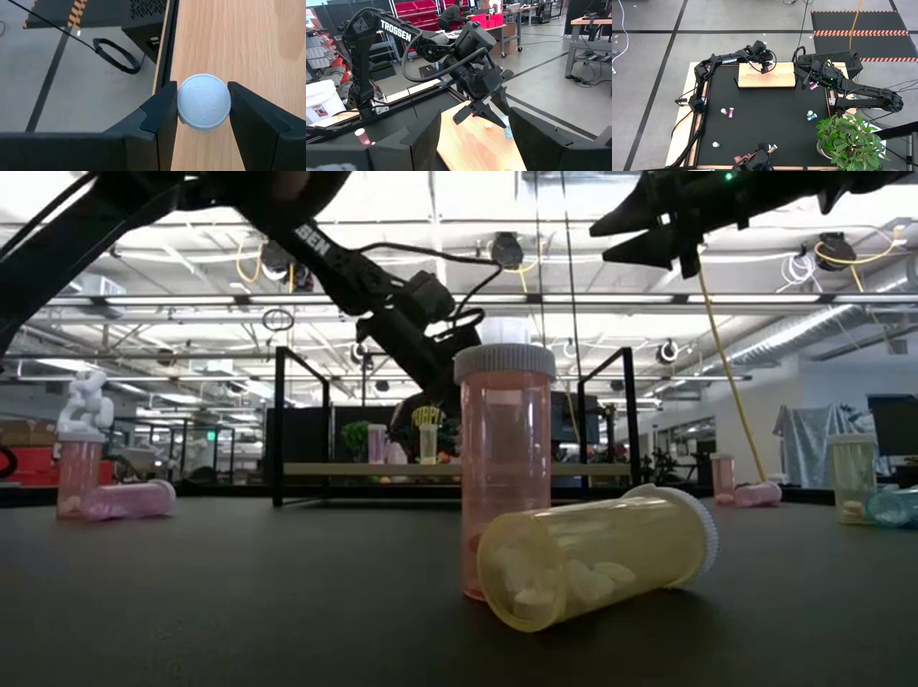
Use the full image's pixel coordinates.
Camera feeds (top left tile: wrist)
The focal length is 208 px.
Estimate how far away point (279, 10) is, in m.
0.188
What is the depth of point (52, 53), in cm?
148.2
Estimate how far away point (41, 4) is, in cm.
173.6
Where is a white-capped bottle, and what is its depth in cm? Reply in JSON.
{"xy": [203, 101], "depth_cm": 9.3}
